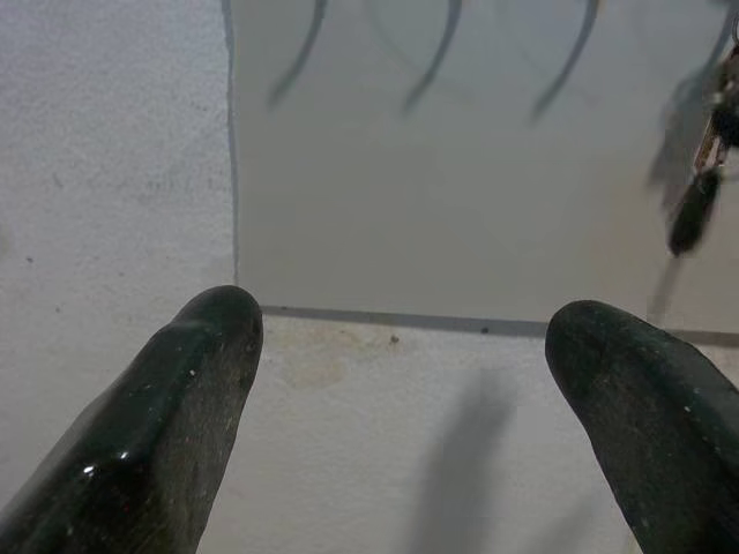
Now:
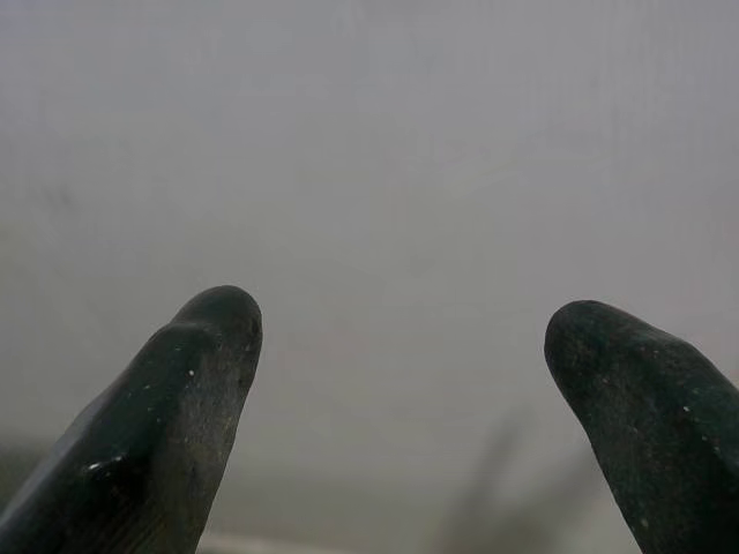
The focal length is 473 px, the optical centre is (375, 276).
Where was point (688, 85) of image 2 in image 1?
[516, 443]
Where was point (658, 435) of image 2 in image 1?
on the gripper
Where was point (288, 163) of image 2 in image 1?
hidden
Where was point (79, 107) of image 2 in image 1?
[30, 421]
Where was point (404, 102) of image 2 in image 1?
[314, 439]
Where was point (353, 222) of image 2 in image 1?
[268, 519]
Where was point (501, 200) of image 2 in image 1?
[391, 508]
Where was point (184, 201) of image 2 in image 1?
hidden
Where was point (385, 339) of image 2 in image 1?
out of view
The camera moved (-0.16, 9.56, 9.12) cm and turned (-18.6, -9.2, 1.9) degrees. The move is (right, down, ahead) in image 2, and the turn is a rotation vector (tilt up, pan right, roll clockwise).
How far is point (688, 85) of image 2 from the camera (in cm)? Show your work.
Same point in image 1: (516, 443)
Lens distortion: small
Corrected for the turn = (516, 443) rotated by (18.6, 9.2, -1.9) degrees = (596, 282)
Disparity in y = 282 - 85 = 197 px
Pixels from centre = 282 - 276 = 6 px
Depth = (focal length × move down - pixels from centre × move ahead) / disparity = (473 × 9.56 - 6 × 9.12) / 197 = (4521.88 - 54.72) / 197 = 4467.16 / 197 = 22.7 cm
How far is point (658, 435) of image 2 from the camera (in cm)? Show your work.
Same point in image 1: it moves with the camera, so can't triangulate
Depth ≈ 6.7 cm
